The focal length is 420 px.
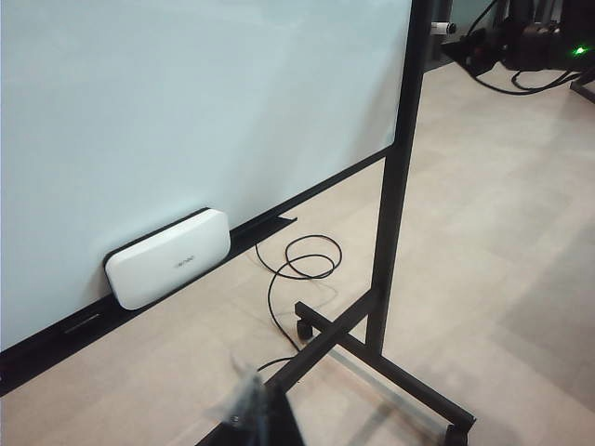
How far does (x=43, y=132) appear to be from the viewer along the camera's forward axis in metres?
0.312

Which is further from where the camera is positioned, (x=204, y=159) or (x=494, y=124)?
(x=494, y=124)

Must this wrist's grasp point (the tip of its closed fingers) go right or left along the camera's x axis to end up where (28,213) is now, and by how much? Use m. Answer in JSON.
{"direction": "left", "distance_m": 0.204}

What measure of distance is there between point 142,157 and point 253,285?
105.8cm

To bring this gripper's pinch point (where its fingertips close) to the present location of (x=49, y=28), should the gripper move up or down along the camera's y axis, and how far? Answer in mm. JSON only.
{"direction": "up", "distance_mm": 173}

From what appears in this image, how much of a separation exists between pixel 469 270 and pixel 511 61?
985mm

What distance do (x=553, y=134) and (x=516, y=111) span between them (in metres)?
0.357

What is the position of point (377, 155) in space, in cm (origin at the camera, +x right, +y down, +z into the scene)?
(11.8, -11.2, 68.9)

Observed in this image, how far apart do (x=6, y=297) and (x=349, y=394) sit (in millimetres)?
890

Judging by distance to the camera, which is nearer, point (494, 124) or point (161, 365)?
point (161, 365)

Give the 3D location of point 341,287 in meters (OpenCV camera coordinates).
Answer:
(0.119, 0.210, 1.389)

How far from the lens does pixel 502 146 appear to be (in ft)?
7.410

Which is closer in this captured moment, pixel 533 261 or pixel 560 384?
pixel 560 384

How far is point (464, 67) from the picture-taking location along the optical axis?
23.65 inches

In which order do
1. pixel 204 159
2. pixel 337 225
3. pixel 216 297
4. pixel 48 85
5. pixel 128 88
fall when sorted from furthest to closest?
pixel 337 225 > pixel 216 297 > pixel 204 159 > pixel 128 88 > pixel 48 85

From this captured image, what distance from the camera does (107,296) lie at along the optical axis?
406mm

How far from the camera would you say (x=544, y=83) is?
3071mm

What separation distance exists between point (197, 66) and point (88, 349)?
1088 mm

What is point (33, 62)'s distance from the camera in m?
0.292

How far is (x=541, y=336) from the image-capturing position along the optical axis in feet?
3.941

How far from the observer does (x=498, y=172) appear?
201.9 centimetres

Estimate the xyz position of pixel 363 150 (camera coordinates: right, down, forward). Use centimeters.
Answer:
(8.9, -11.3, 65.1)

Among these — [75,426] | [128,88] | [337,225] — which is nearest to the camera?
[128,88]

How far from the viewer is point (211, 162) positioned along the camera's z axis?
439 millimetres

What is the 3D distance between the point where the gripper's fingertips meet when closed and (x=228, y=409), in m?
1.050

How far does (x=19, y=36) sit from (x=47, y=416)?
106.0 cm

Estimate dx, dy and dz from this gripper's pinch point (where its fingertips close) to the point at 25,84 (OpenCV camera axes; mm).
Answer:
(-185, -135, 198)
